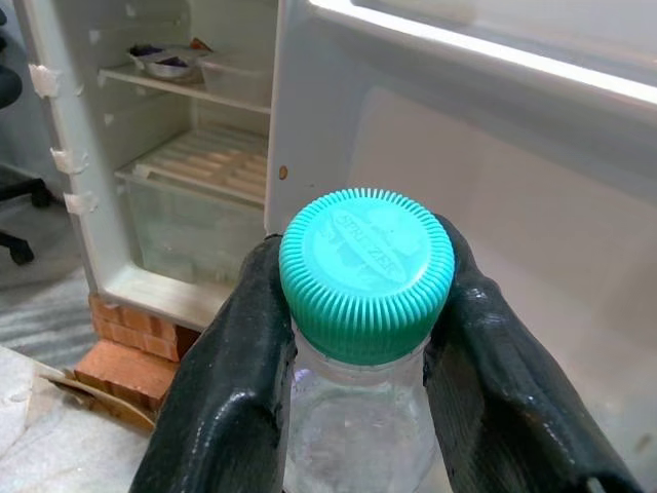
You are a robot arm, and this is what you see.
### How far is the teal cap at (368, 272) to the spot at pixel (308, 158)? Roughly is fine. Say it as you would aloud.
thirty-four centimetres

### How far is the spot at pixel (650, 337) to the spot at pixel (299, 429)? Roughly is fine. Say it as you would aloud.
twenty-five centimetres

### How far is the spot at pixel (415, 218) to the spot at pixel (653, 406)? Roughly is fine. Say it as you would aloud.
twenty-seven centimetres

### How far is the spot at pixel (351, 172) to the spot at pixel (623, 414)? Roughly is fine. Say it as you would aloud.
twenty-nine centimetres

### Seen from the camera, which is farther off, the teal cap at (368, 272) or the spot at pixel (623, 414)?
the spot at pixel (623, 414)

### What's the camera depth reading for the spot at pixel (650, 337)? Roughly is fine. Say it as you would aloud.
twenty-five centimetres

### By how much does the camera's distance to the spot at pixel (351, 172) exceed its distance to the spot at pixel (415, 218)? Roughly is fine. Say it as you would aloud.
thirty-four centimetres

